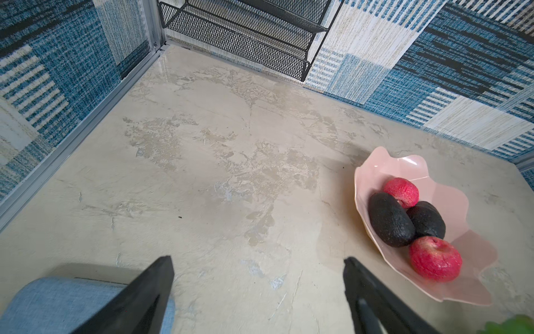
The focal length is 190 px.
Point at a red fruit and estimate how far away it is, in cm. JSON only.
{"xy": [436, 259], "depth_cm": 26.5}
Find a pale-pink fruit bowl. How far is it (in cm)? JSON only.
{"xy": [382, 167], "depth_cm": 38.9}
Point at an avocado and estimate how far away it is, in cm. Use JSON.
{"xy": [392, 224], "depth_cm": 30.8}
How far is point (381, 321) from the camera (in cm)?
7.0
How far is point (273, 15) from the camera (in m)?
0.447
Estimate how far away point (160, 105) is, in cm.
38.9
